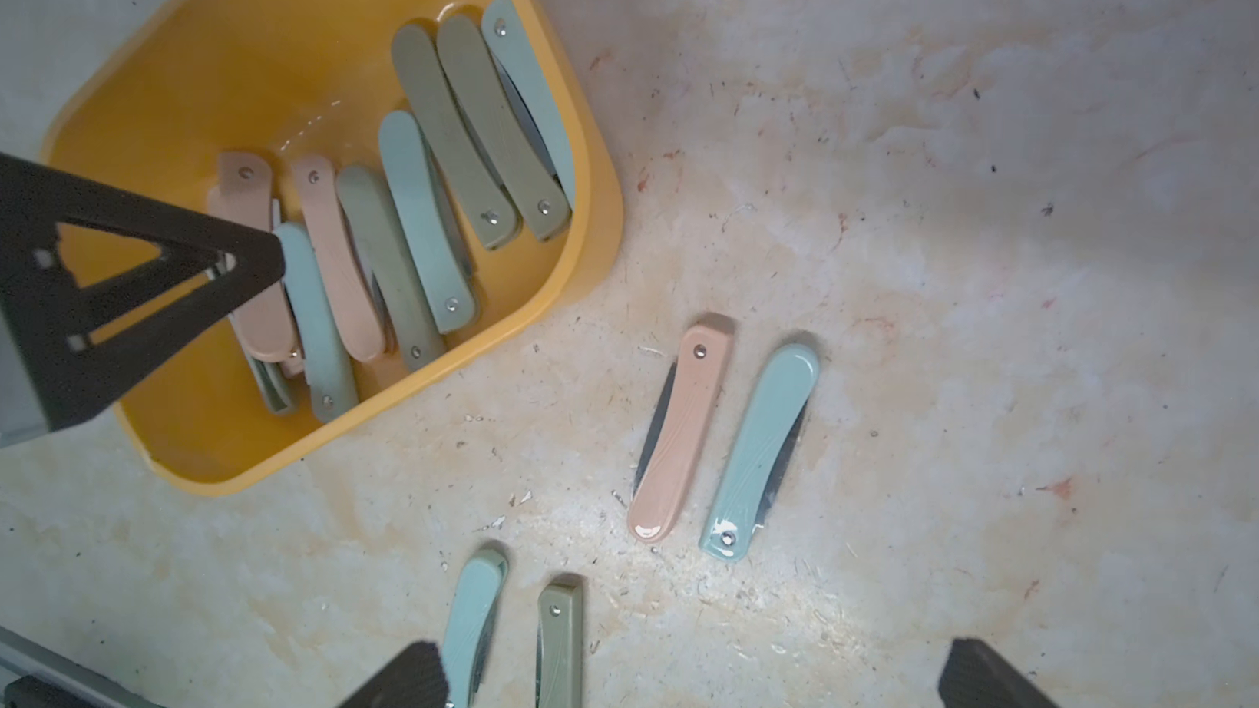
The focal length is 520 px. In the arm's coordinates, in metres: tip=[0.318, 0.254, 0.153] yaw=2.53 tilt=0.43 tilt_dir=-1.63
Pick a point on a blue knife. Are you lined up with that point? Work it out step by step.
Blue knife: at (758, 451)
Where the gripper would land: (773, 449)
Error right in the picture: about -0.006 m
Error up in the picture: about -0.002 m
Picture right, in the arm's axes = (cos(yaw), sin(yaw)) = (cos(2.53), sin(2.53)) = (-0.819, 0.574)
Picture up, in the arm's axes = (-sin(yaw), cos(yaw)) = (-0.574, -0.819)
Move = error right * picture right + error up * picture up = -0.006 * (-0.819, 0.574) + (-0.002) * (-0.574, -0.819) = (0.006, -0.002) m
New position = tip + move = (0.318, 0.254) + (0.006, -0.002) = (0.324, 0.252) m
Length of the move = sqrt(0.006^2 + (-0.002)^2) = 0.006 m
Lined up (within 0.02 m)? 0.006 < 0.02, so yes
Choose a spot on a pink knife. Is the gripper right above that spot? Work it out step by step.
Pink knife: at (676, 428)
Where the gripper would land: (773, 449)
Error right in the picture: about -0.043 m
Error up in the picture: about 0.006 m
Picture right, in the arm's axes = (cos(yaw), sin(yaw)) = (cos(2.53), sin(2.53)) = (-0.819, 0.574)
Picture up, in the arm's axes = (-sin(yaw), cos(yaw)) = (-0.574, -0.819)
Move = error right * picture right + error up * picture up = -0.043 * (-0.819, 0.574) + 0.006 * (-0.574, -0.819) = (0.032, -0.030) m
New position = tip + move = (0.318, 0.254) + (0.032, -0.030) = (0.350, 0.224) m
Length of the move = sqrt(0.032^2 + (-0.030)^2) = 0.044 m
Lined up (within 0.02 m)? 0.044 >= 0.02, so no
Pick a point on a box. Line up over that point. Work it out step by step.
Box: at (233, 28)
Where the gripper would land: (773, 449)
Error right in the picture: about -0.213 m
Error up in the picture: about 0.159 m
Picture right, in the arm's axes = (cos(yaw), sin(yaw)) = (cos(2.53), sin(2.53)) = (-0.819, 0.574)
Picture up, in the arm's axes = (-sin(yaw), cos(yaw)) = (-0.574, -0.819)
Move = error right * picture right + error up * picture up = -0.213 * (-0.819, 0.574) + 0.159 * (-0.574, -0.819) = (0.083, -0.252) m
New position = tip + move = (0.318, 0.254) + (0.083, -0.252) = (0.401, 0.002) m
Length of the move = sqrt(0.083^2 + (-0.252)^2) = 0.265 m
Already lined up (within 0.02 m)? 0.265 >= 0.02, so no
